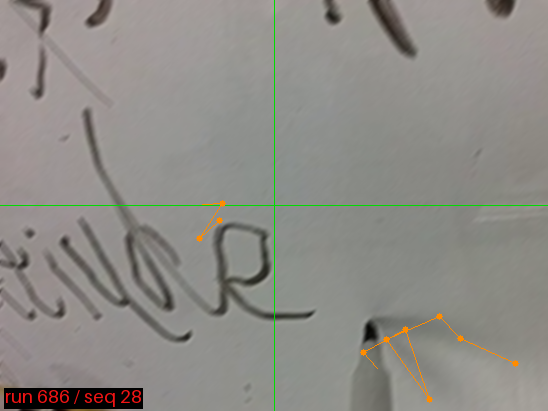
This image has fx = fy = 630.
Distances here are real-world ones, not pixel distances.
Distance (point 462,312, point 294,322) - 0.042 metres
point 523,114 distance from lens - 0.091 metres
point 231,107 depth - 0.114 metres
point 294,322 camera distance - 0.149 metres
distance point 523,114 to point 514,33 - 0.014 metres
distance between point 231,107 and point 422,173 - 0.036 metres
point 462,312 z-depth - 0.124 metres
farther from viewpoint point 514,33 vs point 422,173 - Point 422,173
